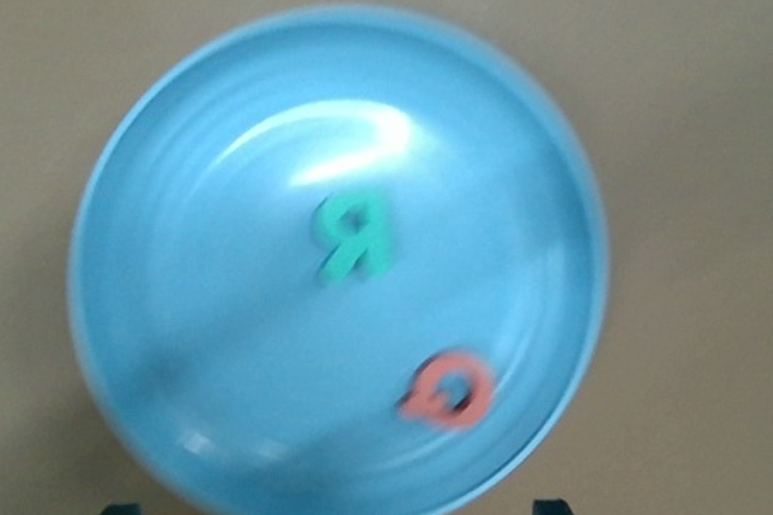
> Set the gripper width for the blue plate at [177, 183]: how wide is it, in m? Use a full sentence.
The physical width of the blue plate at [177, 183] comes out to 0.20 metres.
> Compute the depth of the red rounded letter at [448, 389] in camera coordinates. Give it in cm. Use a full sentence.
The distance between the lens and the red rounded letter at [448, 389] is 27 centimetres.
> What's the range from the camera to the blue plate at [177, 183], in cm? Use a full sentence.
Along the camera's viewing axis, the blue plate at [177, 183] is 24 centimetres out.
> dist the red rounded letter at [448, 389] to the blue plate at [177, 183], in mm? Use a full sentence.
The actual distance between the red rounded letter at [448, 389] and the blue plate at [177, 183] is close to 135 millimetres.
